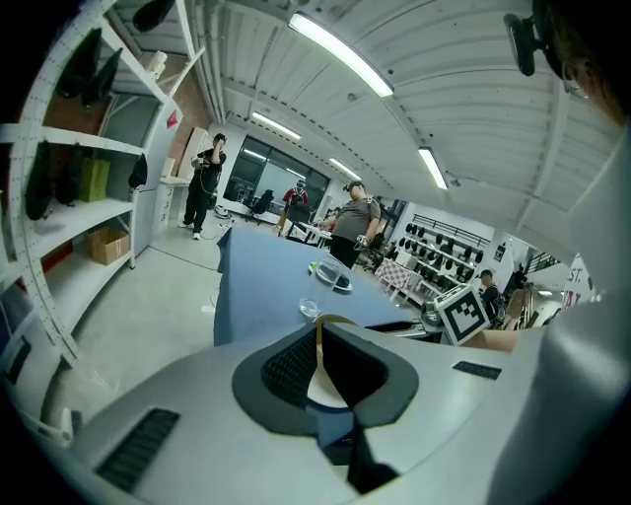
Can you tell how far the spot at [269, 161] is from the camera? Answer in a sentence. Measured from the camera, the spot at [269, 161] is 4.36 m away.
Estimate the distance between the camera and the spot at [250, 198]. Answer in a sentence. From where the picture was taken, the spot at [250, 198] is about 4.52 m away.
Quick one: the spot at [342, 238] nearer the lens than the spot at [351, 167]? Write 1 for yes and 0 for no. 1
